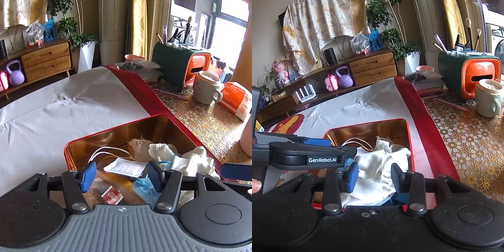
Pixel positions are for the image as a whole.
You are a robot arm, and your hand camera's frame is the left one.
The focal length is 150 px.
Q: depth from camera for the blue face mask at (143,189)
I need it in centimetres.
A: About 15.6 cm from the camera.
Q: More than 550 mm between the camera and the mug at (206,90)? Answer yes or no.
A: No.
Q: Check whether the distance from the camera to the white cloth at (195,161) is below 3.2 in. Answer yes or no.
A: No.
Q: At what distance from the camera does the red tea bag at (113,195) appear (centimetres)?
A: Approximately 15.1 cm.
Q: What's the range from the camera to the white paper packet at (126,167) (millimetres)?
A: The white paper packet at (126,167) sits about 196 mm away.
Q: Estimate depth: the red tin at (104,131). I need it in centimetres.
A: The red tin at (104,131) sits about 22.6 cm away.
